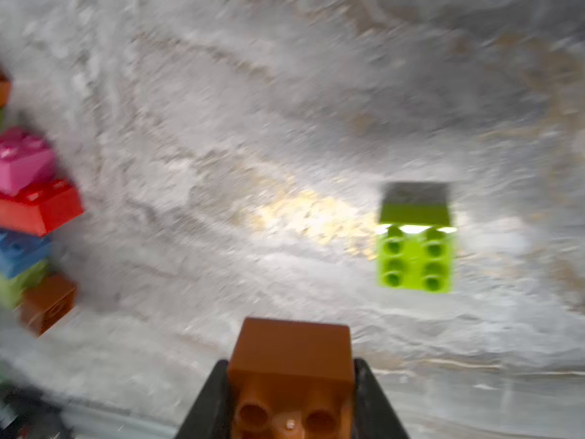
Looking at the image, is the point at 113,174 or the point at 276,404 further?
the point at 113,174

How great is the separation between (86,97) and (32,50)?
41 millimetres

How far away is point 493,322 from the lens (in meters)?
0.17

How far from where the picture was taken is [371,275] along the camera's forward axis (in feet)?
0.60

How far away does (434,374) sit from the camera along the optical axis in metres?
0.20

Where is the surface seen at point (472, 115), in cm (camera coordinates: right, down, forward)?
(7.3, -4.0, 13.4)

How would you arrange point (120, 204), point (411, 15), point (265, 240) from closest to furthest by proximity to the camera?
point (411, 15) < point (265, 240) < point (120, 204)

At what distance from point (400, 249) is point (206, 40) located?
0.13 meters

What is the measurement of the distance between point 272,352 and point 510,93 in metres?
0.12

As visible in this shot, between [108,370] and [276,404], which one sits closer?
[276,404]

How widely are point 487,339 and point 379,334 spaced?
0.06m

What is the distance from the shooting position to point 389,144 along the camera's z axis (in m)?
0.15

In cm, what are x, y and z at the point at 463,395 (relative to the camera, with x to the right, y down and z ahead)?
(9.7, 9.2, 20.0)

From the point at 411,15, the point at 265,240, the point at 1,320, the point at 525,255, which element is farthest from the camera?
the point at 1,320

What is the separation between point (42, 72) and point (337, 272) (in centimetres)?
20.5

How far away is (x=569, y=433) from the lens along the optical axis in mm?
187

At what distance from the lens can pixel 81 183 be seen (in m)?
0.22

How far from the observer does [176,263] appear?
8.97 inches

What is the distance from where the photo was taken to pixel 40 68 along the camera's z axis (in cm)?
19.2

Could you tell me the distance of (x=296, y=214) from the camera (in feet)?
0.60

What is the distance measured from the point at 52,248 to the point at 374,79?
0.880 ft

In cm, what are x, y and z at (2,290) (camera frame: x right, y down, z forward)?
(-21.5, 4.8, 25.5)

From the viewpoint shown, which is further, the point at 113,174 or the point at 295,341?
the point at 113,174
